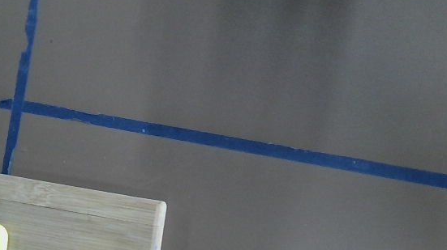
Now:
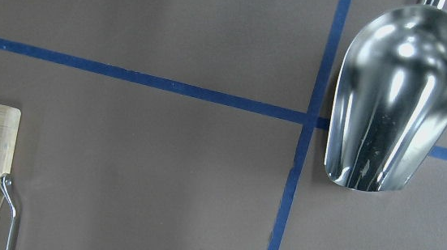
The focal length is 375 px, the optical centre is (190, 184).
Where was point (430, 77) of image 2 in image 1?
out of view
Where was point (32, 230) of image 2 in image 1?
out of view
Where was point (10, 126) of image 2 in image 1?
[160, 225]
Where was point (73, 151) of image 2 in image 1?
[231, 248]
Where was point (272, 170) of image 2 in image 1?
out of view
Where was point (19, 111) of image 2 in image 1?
[165, 204]
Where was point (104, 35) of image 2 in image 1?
[263, 109]
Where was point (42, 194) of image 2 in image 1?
out of view
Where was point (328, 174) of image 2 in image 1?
out of view
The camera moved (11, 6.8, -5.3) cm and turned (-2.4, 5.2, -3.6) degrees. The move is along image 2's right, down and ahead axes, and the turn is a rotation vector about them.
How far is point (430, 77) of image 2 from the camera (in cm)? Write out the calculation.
In image 1: out of view, so can't triangulate
Depth by eye ≈ 28.8 cm
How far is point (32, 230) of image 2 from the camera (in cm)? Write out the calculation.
In image 1: out of view, so can't triangulate
Depth by eye ≈ 35.1 cm
